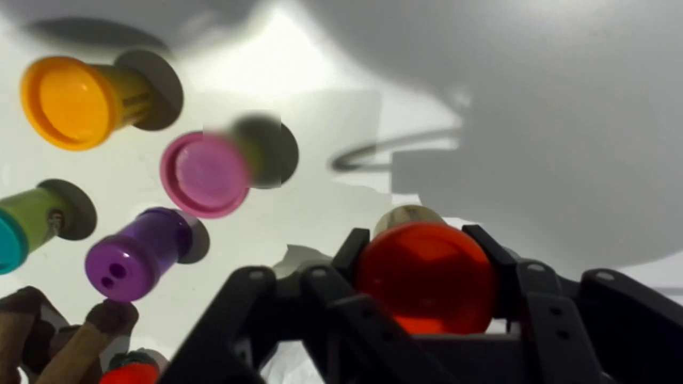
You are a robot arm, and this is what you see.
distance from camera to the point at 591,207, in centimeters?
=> Maybe 25.2 cm.
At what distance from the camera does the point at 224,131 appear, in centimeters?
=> 26.2 cm, roughly.
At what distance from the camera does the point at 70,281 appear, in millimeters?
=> Estimated at 327 mm.
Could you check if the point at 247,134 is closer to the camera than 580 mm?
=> Yes
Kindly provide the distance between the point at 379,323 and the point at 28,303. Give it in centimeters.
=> 36.4 cm or so.
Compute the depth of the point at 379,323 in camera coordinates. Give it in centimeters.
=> Depth: 9.2 cm.
